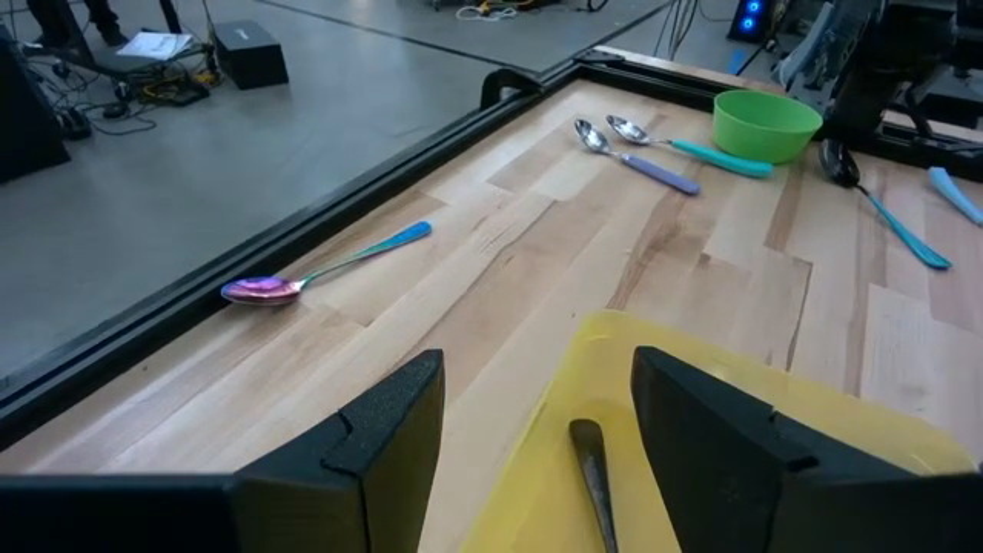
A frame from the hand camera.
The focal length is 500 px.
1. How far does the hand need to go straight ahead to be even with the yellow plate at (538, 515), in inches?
4.2 inches
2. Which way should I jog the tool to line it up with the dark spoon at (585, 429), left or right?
right
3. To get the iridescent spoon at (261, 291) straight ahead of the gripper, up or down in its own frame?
down
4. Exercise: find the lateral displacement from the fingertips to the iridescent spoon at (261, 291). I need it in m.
left: 0.178 meters
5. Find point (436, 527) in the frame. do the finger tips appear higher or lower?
higher
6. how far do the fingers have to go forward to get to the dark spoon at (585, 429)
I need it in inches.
6.0 inches
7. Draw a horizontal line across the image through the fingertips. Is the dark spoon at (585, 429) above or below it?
below
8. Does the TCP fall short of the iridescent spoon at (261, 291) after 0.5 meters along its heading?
no
